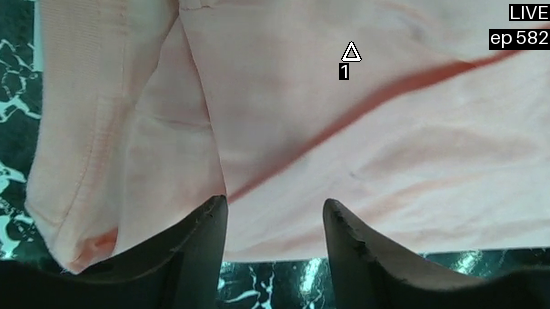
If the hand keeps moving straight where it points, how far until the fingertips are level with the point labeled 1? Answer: 56 mm
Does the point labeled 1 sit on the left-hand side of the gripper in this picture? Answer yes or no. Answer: no
